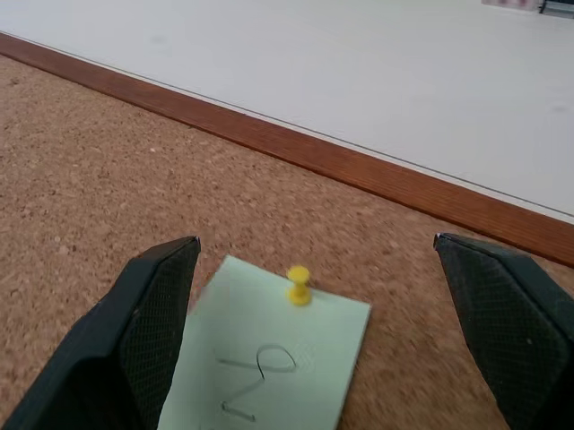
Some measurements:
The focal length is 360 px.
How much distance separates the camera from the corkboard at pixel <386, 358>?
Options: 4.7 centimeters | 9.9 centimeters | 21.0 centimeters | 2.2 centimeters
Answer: 9.9 centimeters
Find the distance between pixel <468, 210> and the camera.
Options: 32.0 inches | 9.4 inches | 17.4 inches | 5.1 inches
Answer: 5.1 inches
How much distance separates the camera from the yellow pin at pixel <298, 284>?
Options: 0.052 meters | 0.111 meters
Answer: 0.111 meters
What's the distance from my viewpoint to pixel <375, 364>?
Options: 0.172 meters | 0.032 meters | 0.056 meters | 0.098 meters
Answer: 0.098 meters
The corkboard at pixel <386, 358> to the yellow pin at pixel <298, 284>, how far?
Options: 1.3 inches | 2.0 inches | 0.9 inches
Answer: 1.3 inches
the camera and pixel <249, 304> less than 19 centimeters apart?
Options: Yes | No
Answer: Yes
